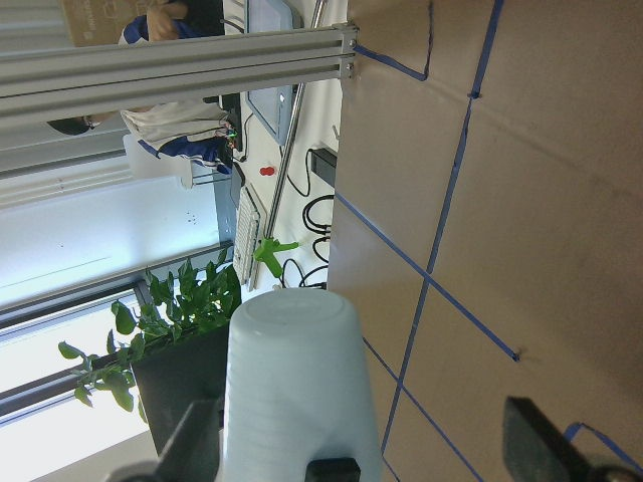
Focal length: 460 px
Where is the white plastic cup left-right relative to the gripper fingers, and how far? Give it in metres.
0.023 m to the left

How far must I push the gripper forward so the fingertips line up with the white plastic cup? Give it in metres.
about 0.035 m

